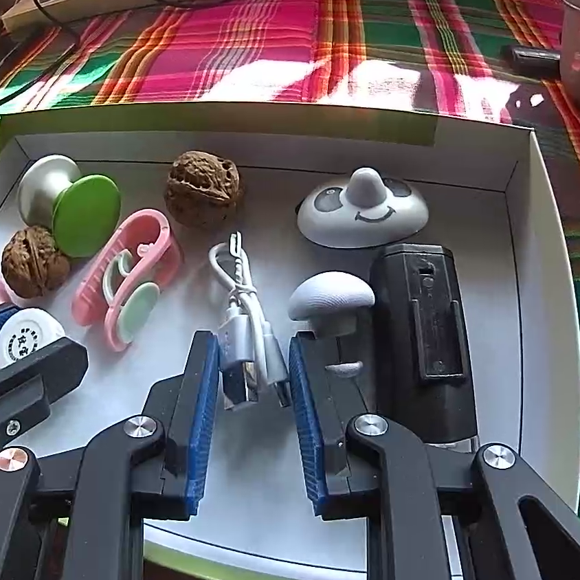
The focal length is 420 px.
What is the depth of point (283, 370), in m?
0.116
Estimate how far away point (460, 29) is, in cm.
23.6
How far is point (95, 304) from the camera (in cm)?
14.1
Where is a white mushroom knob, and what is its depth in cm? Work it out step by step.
Pixel: (326, 300)
Edges: (302, 282), (356, 319)
Size in pixels = sqrt((356 - 302)^2 + (319 - 282)^2) = 65 px
Physical size ≈ 1.9 cm
Distance = focal length * physical size / size in pixels = 420 * 1.9 / 65 = 12.3 cm
